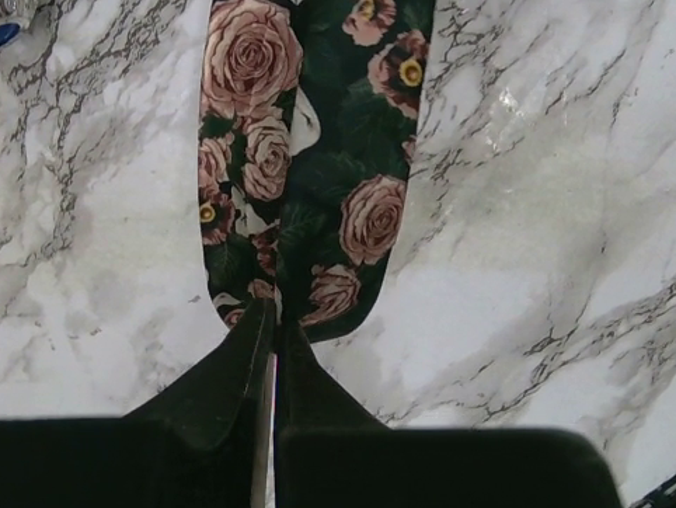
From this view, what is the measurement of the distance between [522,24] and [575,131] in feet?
0.137

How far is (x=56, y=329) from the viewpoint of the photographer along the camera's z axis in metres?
0.249

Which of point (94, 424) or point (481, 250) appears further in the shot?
point (481, 250)

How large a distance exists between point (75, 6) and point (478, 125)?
14.6 cm

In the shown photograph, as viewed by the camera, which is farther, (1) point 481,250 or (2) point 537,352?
(2) point 537,352

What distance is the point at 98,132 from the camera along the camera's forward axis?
0.204 m

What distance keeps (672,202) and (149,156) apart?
0.195m

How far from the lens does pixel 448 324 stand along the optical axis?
23.6cm

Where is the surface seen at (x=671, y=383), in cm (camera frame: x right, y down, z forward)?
(14.4, 5.6, 24.4)

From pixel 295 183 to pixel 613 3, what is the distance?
0.392 feet

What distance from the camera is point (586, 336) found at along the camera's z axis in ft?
0.771

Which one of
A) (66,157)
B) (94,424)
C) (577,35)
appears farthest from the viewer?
(66,157)

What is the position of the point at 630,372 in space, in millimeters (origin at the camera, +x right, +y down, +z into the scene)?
(126, 51, 243)

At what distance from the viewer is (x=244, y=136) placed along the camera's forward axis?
146 mm

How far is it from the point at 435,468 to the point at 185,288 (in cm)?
21.2

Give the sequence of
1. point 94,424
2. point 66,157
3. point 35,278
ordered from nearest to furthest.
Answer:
point 94,424 < point 66,157 < point 35,278

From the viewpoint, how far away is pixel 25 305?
9.58 inches

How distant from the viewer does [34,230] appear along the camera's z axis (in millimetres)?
226

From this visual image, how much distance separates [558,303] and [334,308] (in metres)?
0.118

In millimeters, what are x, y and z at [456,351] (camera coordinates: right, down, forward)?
(51, 43, 242)

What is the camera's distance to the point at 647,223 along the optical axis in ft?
0.692

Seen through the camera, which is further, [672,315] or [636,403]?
[636,403]

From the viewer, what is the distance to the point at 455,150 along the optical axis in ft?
0.662
